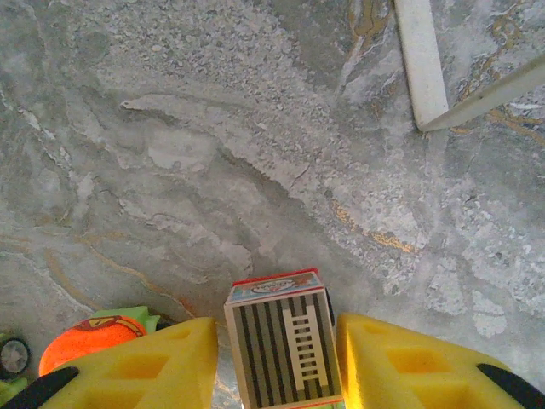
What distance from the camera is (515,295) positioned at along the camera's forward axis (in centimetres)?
11.7

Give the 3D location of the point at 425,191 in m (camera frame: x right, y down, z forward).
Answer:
(0.054, -0.005, 0.118)

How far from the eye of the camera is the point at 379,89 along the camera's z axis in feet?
0.39

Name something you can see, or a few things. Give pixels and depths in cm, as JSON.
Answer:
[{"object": "ladder-printed truck", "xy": [283, 336], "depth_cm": 8.1}, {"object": "orange truck", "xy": [94, 336], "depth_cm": 8.6}]

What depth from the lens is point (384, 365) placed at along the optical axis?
6.3 cm

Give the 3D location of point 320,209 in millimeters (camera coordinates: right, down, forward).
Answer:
(17, 2, 119)

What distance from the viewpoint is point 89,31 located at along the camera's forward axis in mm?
122

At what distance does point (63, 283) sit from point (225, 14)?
11.5 cm

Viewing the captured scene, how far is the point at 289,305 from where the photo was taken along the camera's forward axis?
82mm

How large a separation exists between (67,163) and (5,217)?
3.1 centimetres

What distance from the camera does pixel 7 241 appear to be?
0.12m

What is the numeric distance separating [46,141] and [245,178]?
7.5 cm

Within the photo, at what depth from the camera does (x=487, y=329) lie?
0.12 m

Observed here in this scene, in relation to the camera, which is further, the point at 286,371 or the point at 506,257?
the point at 506,257

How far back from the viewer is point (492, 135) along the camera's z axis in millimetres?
118

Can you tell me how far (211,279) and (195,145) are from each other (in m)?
0.05

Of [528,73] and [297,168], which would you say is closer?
[528,73]

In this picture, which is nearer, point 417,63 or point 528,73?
point 528,73
